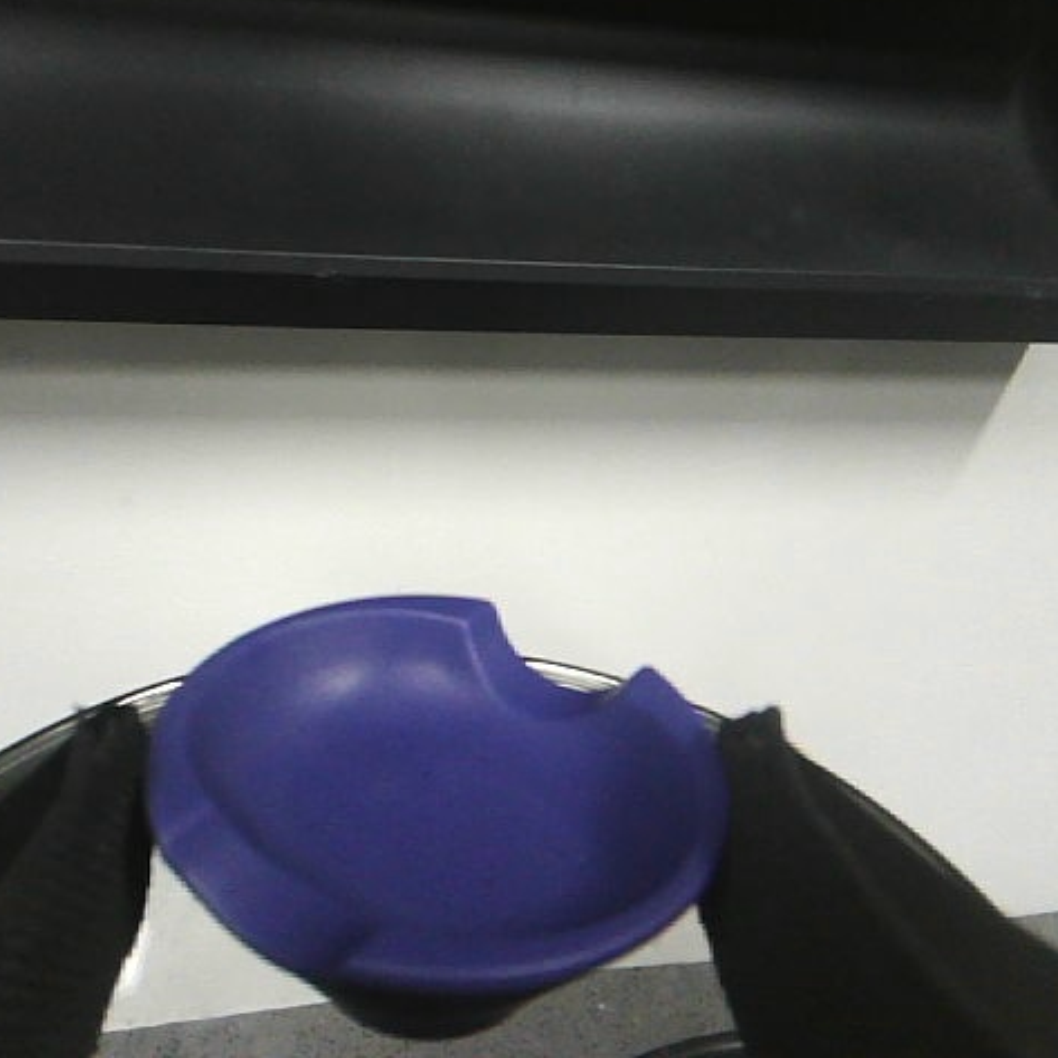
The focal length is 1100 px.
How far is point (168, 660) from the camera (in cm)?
41.6
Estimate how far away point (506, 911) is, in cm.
10.9
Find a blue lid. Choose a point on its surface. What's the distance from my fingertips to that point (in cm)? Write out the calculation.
Where the fingertips would meet: pixel (433, 790), depth ≈ 11.6 cm
Blue lid: pixel (408, 813), depth ≈ 11.9 cm
Forward = object depth - fingertip depth = 11.9 - 11.6 = 0.3 cm
Right of the fingertips ≈ -0.3 cm
Down from the fingertips ≈ 0.3 cm
Straight-line distance = √(forward² + right² + down²) = √(0.3² + (-0.3)² + 0.3²) = 0.5 cm
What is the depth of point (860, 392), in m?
0.455
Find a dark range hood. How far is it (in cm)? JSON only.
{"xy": [830, 162], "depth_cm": 39.6}
